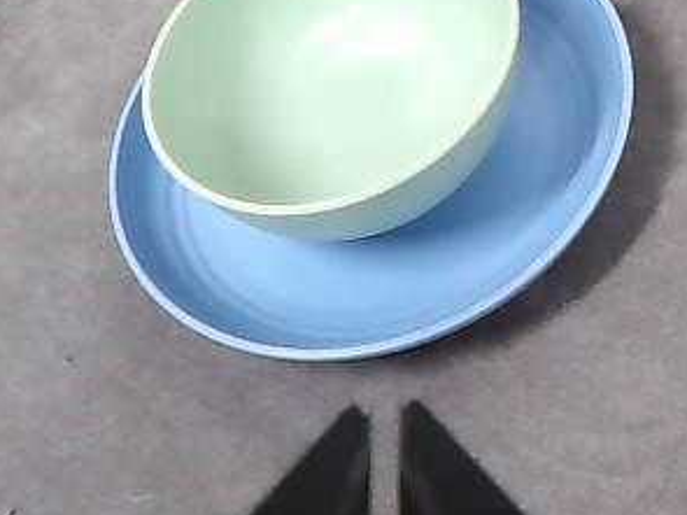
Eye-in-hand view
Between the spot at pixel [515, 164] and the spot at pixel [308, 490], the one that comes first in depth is the spot at pixel [308, 490].
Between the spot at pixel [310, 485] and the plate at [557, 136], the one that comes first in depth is the spot at pixel [310, 485].
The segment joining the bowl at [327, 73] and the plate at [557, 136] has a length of 10 centimeters.
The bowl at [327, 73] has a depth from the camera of 41 centimeters.
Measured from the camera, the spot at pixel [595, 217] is 36 centimeters away.
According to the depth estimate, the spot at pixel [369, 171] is 38 centimeters from the camera.
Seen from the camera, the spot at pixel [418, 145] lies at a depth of 38 centimeters.
